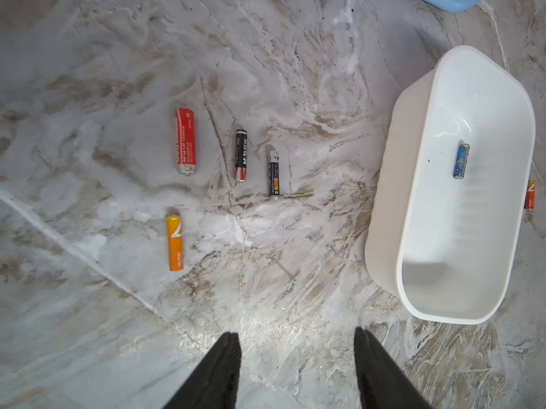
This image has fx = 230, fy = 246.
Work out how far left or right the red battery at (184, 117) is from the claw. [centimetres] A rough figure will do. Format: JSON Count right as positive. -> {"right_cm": -9}
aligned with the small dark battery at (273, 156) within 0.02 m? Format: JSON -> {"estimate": false}
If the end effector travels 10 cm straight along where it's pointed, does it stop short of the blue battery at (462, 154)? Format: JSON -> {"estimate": true}
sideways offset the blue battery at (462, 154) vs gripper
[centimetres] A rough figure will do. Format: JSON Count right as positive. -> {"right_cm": 22}
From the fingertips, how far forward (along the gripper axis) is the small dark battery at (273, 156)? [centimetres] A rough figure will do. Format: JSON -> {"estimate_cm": 15}
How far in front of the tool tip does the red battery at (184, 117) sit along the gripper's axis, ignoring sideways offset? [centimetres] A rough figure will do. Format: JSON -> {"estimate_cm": 13}
